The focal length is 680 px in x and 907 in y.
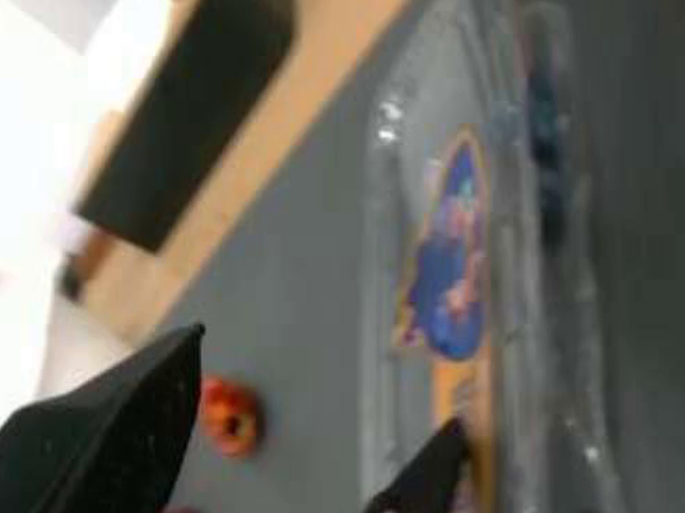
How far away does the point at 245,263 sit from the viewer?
50.5 cm

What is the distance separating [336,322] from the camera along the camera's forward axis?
0.380m

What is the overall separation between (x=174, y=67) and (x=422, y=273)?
13.75 inches

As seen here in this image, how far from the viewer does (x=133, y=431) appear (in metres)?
0.098

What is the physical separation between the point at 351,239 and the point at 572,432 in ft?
0.620

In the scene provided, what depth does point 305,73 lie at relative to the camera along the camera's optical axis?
531 mm

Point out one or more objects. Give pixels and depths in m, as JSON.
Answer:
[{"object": "black box", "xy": [188, 74], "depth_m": 0.566}, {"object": "takeout container", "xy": [495, 369], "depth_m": 0.219}]

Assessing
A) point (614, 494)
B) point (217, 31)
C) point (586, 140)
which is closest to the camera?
point (614, 494)

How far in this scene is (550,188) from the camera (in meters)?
0.274

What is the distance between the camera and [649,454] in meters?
0.202

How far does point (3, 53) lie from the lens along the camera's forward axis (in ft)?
2.394

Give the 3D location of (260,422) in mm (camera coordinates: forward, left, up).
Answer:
(411, 48, -75)

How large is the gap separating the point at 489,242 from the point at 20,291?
0.830 metres

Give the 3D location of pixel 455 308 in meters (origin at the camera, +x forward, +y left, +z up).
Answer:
(0.245, -0.041, -0.014)

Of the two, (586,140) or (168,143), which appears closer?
(586,140)

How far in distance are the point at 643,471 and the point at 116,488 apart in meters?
0.167

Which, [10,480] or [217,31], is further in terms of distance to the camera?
[217,31]

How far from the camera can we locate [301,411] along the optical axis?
0.377 m
